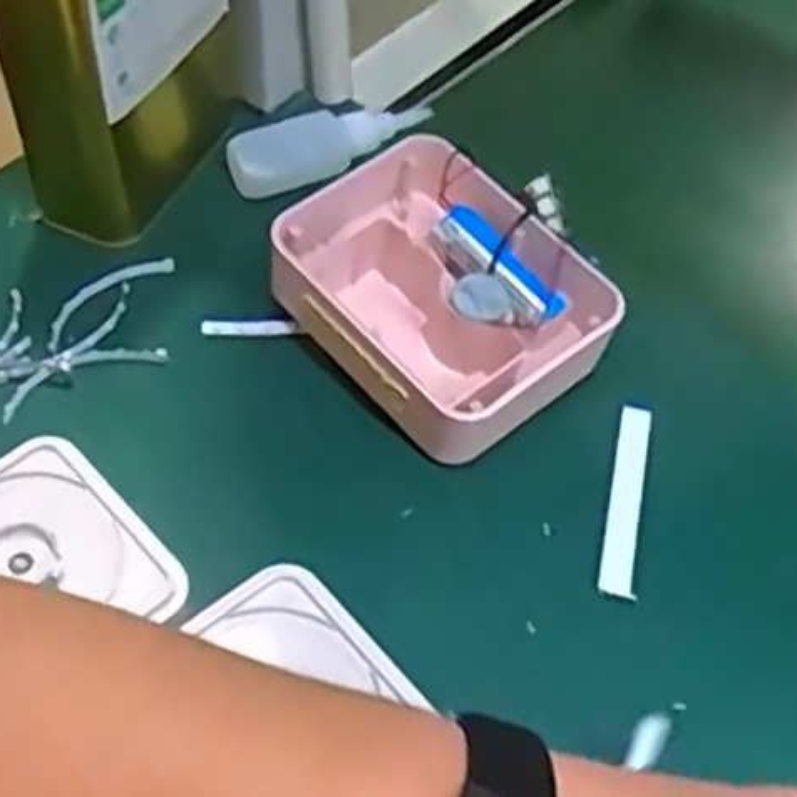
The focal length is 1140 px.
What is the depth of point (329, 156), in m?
0.56
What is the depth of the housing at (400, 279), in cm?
49.3
